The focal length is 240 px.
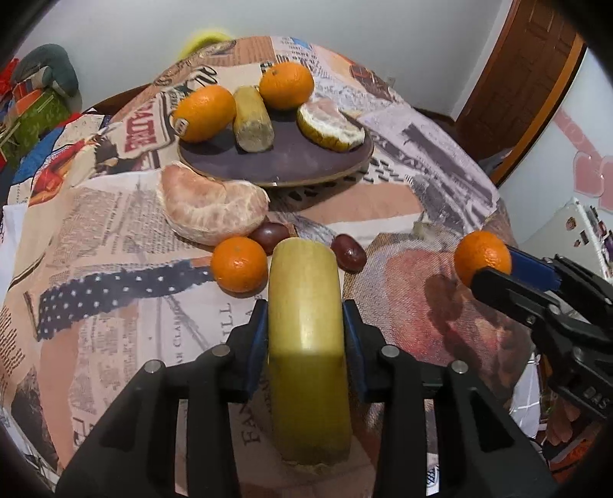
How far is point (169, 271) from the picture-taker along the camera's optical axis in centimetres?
13.4

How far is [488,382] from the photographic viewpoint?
0.111m

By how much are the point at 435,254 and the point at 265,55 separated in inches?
19.96

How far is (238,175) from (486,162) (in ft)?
6.079

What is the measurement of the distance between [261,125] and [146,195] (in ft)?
0.382

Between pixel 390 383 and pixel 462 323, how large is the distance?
0.112 metres

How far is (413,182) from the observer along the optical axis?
0.215 metres

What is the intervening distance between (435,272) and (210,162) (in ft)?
0.671

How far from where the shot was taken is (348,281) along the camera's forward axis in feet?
0.486

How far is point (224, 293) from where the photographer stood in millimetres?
133

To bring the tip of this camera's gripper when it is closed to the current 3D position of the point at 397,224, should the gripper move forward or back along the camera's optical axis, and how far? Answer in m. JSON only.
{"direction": "forward", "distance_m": 0.051}

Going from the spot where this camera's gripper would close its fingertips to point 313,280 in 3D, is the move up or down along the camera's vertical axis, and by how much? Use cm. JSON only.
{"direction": "up", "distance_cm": 2.0}

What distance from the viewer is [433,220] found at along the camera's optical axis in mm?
192

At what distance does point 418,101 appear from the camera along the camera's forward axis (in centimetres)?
159.0

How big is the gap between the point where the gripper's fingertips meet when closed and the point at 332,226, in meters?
0.068

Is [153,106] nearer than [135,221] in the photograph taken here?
No

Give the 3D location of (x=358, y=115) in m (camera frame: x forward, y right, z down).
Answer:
(0.277, 0.069, -0.177)

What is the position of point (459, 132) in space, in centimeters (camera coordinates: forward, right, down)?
(170.2, 144.6, -109.1)

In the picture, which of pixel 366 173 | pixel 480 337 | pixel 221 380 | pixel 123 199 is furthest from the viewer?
pixel 366 173

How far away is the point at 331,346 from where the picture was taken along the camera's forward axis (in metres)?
0.093

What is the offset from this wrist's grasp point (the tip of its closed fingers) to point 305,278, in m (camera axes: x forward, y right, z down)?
(-0.023, -0.001, -0.021)

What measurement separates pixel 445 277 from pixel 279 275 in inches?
5.12

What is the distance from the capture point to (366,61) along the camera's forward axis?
1.204 metres

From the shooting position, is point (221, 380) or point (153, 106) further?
point (153, 106)

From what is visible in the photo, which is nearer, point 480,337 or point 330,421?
point 330,421

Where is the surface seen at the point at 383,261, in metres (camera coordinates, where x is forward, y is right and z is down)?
(0.161, 0.054, 0.010)

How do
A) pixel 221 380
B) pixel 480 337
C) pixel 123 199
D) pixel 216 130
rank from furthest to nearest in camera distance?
pixel 216 130 > pixel 123 199 > pixel 480 337 > pixel 221 380
